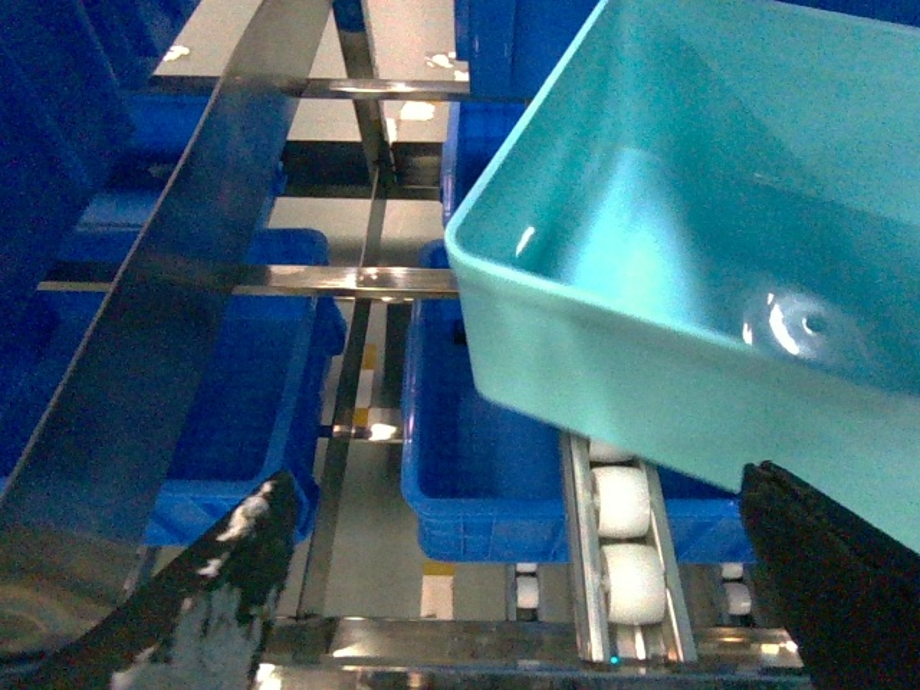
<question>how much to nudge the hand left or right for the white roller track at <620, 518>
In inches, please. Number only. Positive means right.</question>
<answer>2.2</answer>
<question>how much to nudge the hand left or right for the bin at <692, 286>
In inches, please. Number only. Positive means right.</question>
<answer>5.0</answer>
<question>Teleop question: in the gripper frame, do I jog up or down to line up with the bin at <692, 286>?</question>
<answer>down</answer>
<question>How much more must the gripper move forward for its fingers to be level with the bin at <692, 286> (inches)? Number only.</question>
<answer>9.8</answer>
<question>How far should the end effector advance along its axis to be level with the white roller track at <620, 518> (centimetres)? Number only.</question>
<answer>10.3</answer>
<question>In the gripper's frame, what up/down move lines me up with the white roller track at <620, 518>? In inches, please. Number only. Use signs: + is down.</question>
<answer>4.4</answer>
